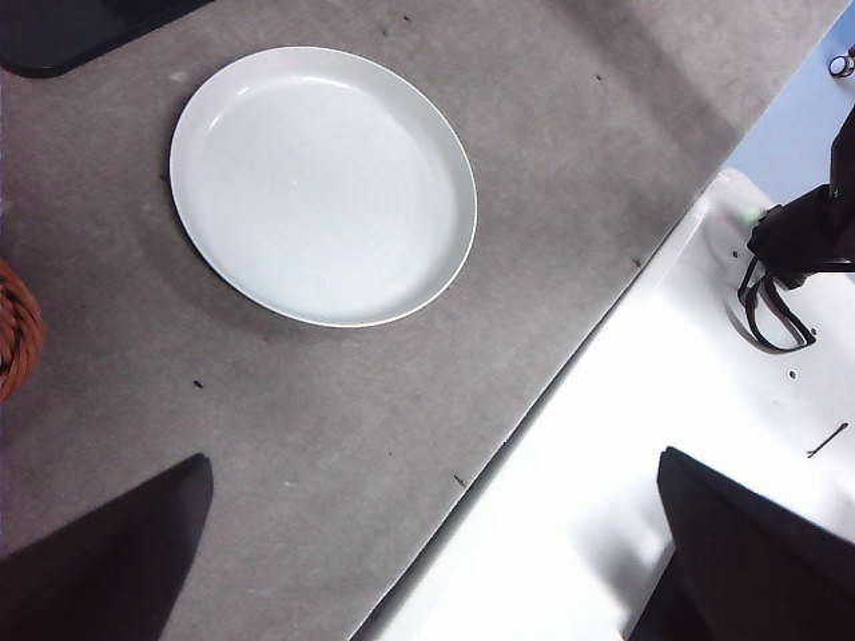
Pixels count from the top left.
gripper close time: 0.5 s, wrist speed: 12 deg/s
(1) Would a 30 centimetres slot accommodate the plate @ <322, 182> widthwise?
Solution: Yes
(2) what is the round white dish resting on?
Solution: it's resting on a grey-brown surface.
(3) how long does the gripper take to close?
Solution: 0.5 s
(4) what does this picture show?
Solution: a view from above of a round white plate on a grey-brown surface, with dark gripper fingers at the bottom corners.
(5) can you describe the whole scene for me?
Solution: a shallow white plate sits on a grey-brown surface with a few dark specks on it, with part of a black object at the top left and something reddish-orange and woven-looking at the left edge. to the right of the surface's edge there's a bright white area with a black object and a strap or cable. two dark gripper fingers poke in from the bottom corners.
